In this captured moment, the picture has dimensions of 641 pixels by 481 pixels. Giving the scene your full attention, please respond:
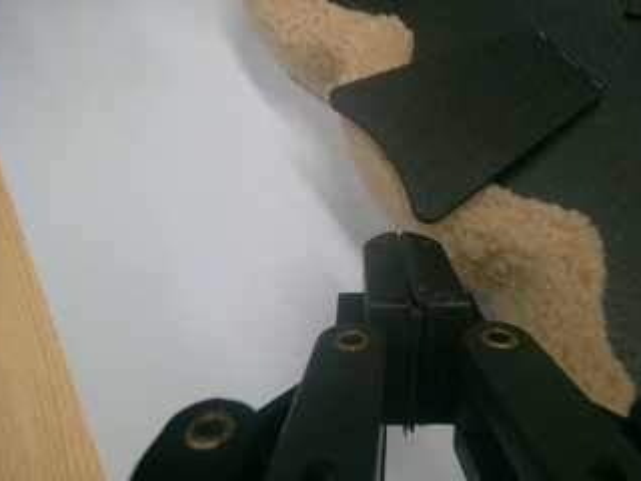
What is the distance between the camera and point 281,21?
15.0 cm

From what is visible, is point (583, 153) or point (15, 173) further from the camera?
point (15, 173)

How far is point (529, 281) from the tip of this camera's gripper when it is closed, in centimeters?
3.3

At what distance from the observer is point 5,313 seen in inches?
6.80

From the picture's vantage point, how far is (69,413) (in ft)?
0.501

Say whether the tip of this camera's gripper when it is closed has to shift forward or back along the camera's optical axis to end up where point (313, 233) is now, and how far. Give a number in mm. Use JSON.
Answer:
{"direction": "forward", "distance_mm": 37}

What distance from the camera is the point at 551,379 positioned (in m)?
0.057

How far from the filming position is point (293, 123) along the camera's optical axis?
16.7 centimetres

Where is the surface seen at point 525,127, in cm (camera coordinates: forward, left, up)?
(11.8, -5.8, 3.2)

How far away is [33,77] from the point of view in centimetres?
19.5

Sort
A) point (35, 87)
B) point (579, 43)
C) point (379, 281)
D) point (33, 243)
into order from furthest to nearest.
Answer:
point (35, 87)
point (33, 243)
point (579, 43)
point (379, 281)

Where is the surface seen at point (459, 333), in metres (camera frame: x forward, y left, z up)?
(0.075, -0.025, -0.017)

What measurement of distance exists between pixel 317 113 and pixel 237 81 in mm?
38

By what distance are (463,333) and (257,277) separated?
0.283 feet

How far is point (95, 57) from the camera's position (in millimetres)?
196

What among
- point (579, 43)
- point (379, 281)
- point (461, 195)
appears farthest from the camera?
point (579, 43)

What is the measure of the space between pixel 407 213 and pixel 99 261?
0.111 m

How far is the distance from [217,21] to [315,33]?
7.3 cm

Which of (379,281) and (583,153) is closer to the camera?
(379,281)

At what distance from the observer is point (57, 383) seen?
15.8 centimetres

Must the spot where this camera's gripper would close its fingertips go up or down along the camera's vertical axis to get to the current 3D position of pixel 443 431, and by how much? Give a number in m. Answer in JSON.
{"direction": "down", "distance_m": 0.040}

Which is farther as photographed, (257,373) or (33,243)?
(33,243)

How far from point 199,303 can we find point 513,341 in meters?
0.103

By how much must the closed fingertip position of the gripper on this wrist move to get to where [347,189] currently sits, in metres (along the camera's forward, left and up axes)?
(0.042, 0.010, 0.024)

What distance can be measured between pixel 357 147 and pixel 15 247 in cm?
14.6

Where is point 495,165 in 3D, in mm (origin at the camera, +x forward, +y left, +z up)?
(113, -47, 20)

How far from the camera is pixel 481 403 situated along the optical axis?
6.1cm
